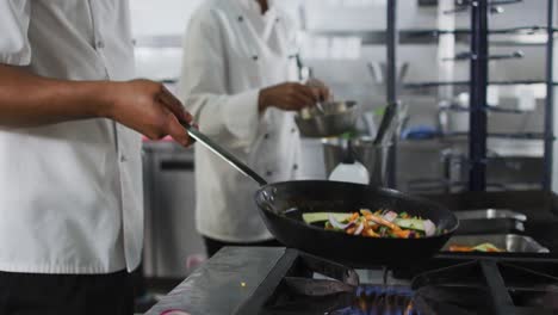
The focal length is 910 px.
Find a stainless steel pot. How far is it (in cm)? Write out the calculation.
Position in the image: (360, 154)
Edge pixels: (323, 146), (386, 165)
Span in pixels = sqrt((386 - 323)^2 + (165 - 146)^2) = 66 px
True span: about 14.3 cm
Depth = focal length * true span / span in pixels = 910 * 14.3 / 66 = 197.2 cm
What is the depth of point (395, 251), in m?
1.366
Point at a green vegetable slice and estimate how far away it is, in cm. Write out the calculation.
Position in the image: (324, 216)
Edge pixels: (303, 217), (351, 215)
Span in pixels = sqrt((351 - 303)^2 + (217 - 215)^2) = 48 px
True span: about 8.3 cm
Depth = focal length * true span / span in pixels = 910 * 8.3 / 48 = 157.4 cm
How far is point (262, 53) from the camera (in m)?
2.542
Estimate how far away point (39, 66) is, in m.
1.676
